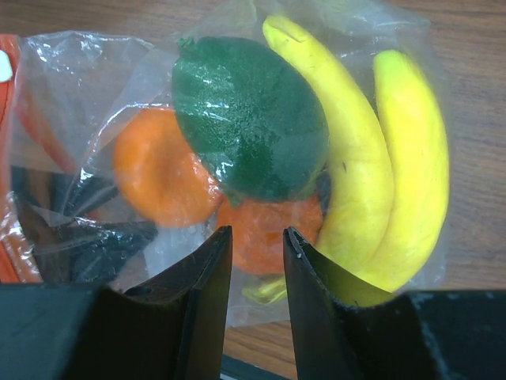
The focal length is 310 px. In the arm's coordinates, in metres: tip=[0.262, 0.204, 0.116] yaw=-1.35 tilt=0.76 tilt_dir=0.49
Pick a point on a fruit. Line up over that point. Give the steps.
Fruit: pixel (250, 115)
Where the gripper would land: (265, 223)
Gap right in the image ≈ 0.002 m
Gap up in the image ≈ 0.053 m
Image right, in the arm's axes = (cos(yaw), sin(yaw)) = (cos(-1.35), sin(-1.35)) = (0.219, -0.976)
Image up, in the arm's axes = (-sin(yaw), cos(yaw)) = (0.976, 0.219)
Move = gap right · image right + gap up · image up = 0.002 · (0.219, -0.976) + 0.053 · (0.976, 0.219) = (0.052, 0.010) m
Goal = tip + move = (0.262, 0.204) + (0.052, 0.010) = (0.314, 0.214) m
Length of the move = √(0.052² + 0.010²) = 0.053 m
Lined up to begin with (within 0.02 m)? 0.053 ≥ 0.02, so no
